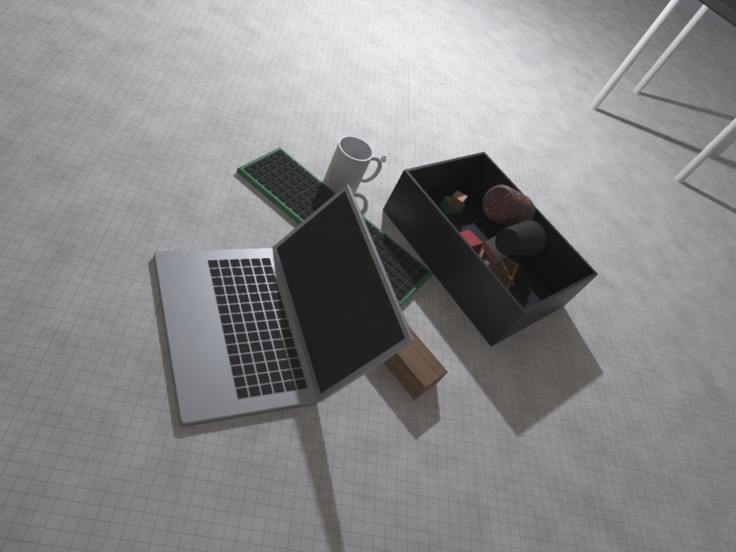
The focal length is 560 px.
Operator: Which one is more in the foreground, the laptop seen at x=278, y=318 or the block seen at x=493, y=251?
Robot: Of the block seen at x=493, y=251 and the laptop seen at x=278, y=318, the one nearer the lens is the laptop.
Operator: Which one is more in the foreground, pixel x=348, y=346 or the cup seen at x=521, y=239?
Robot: Of the cup seen at x=521, y=239 and pixel x=348, y=346, the one nearer the lens is pixel x=348, y=346.
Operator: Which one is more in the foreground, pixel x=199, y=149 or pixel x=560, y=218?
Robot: Of pixel x=560, y=218 and pixel x=199, y=149, the one nearer the lens is pixel x=199, y=149.
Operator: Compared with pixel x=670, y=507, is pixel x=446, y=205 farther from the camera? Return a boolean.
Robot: True
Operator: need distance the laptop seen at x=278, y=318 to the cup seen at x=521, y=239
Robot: As the crow flies, the laptop seen at x=278, y=318 to the cup seen at x=521, y=239 is 491mm.
